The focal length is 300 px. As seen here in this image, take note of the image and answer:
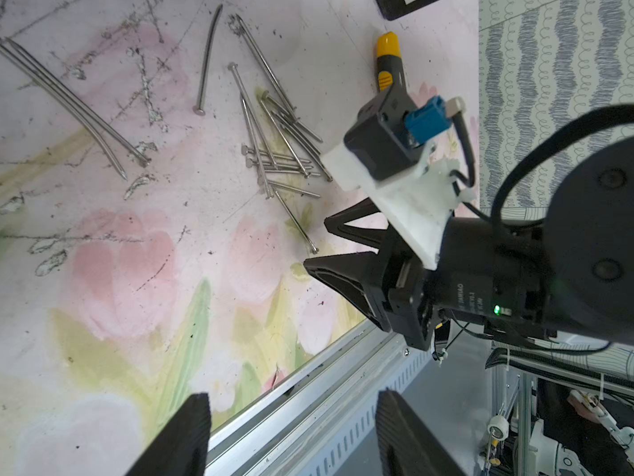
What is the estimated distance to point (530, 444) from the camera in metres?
1.13

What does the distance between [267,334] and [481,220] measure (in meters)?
0.18

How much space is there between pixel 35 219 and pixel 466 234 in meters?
0.23

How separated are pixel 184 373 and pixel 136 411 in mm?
32

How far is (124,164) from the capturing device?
0.536 ft

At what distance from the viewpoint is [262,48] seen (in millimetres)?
231

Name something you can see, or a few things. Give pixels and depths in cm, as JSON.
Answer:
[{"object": "yellow-and-black utility knife", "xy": [387, 61], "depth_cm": 33.2}]

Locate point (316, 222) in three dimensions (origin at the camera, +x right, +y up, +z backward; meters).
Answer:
(-0.002, 0.014, -0.288)

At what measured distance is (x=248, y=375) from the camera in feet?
0.78

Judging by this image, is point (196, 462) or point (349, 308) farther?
point (349, 308)

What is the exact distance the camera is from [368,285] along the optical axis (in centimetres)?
19.6

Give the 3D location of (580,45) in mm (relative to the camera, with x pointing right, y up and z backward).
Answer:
(466, 320, -578)

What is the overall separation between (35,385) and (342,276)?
0.19 meters

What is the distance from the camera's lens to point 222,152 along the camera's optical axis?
0.689 ft

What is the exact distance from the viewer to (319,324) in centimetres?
29.8

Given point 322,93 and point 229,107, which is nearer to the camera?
point 229,107

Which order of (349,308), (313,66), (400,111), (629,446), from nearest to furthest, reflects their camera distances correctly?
(400,111) < (313,66) < (349,308) < (629,446)

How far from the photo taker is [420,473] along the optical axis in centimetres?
6.9
